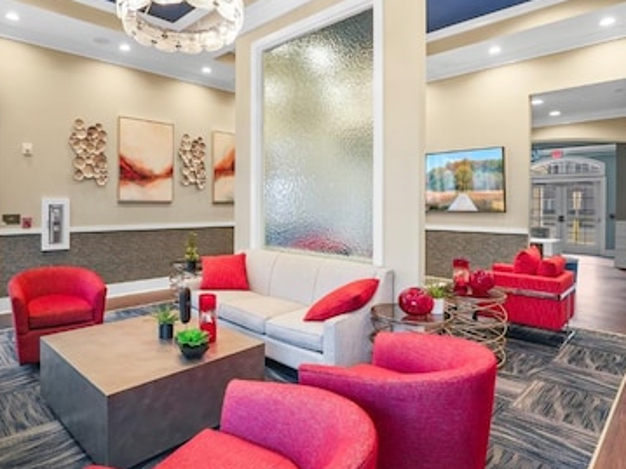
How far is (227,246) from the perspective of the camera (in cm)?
740

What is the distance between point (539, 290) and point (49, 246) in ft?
17.2

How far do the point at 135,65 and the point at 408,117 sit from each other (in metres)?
4.04

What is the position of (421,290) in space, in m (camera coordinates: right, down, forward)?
(0.66, 0.35, 3.13)

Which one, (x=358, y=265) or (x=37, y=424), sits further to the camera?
(x=358, y=265)

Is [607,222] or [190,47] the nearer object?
[190,47]

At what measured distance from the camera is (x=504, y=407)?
324 cm

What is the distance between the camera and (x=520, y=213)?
6.51 metres

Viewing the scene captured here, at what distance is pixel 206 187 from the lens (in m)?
6.95

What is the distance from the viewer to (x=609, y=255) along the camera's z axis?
12072mm

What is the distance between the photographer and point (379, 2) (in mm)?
3788

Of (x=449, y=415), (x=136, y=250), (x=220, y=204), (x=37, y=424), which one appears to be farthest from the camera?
(x=220, y=204)

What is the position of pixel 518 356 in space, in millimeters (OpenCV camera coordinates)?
(1668, 1009, 4265)

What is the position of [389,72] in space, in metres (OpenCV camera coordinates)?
(0.58, -1.32, 3.75)

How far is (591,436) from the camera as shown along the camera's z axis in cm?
293

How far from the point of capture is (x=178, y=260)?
6484mm

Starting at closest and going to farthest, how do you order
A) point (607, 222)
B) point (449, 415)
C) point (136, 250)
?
1. point (449, 415)
2. point (136, 250)
3. point (607, 222)

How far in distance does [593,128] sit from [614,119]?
35cm

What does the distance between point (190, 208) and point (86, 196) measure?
169 cm

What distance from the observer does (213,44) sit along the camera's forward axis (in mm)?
3446

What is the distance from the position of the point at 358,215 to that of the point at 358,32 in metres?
1.62

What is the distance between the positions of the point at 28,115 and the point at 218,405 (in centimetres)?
426

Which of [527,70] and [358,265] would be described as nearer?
[358,265]
